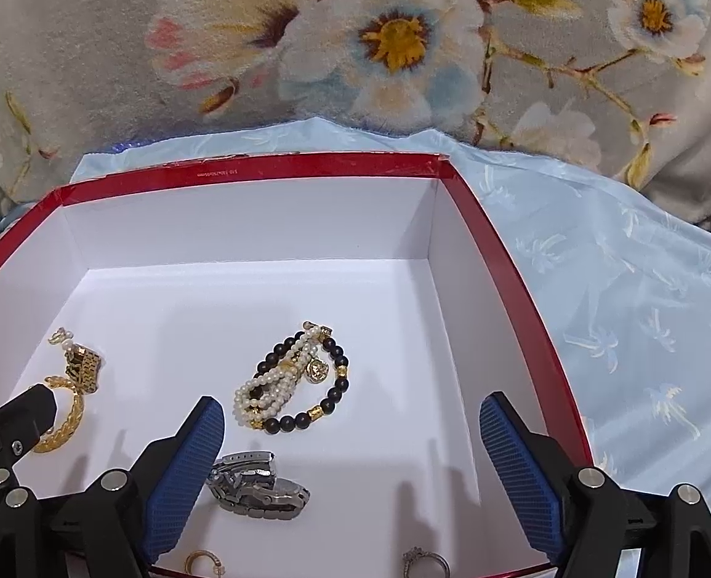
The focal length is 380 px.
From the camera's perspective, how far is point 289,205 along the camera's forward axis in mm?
267

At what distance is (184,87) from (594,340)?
0.460 meters

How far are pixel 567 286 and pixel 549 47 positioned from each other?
0.258 m

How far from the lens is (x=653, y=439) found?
0.569ft

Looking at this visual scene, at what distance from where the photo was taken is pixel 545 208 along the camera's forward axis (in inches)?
12.67

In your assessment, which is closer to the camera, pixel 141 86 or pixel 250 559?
pixel 250 559

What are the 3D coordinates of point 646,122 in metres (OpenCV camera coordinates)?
(0.363, -0.212, 0.341)

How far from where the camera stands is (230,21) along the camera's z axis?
29.6 cm

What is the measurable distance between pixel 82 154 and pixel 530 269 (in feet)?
1.743

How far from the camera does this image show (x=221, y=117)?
0.382 meters

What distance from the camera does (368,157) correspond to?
24.8 cm

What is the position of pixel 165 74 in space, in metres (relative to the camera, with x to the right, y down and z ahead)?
(-0.207, -0.237, 0.333)

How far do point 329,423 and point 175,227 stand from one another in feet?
0.629

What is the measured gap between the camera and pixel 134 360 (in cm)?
22.3

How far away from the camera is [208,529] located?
144 mm

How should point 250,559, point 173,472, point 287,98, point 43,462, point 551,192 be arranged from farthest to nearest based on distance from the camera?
point 287,98 → point 551,192 → point 43,462 → point 250,559 → point 173,472

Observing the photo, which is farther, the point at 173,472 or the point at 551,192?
the point at 551,192

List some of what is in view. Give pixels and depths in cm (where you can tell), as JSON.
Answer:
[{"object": "silver ring", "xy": [426, 566]}, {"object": "red box", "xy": [252, 169], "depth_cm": 25.0}]
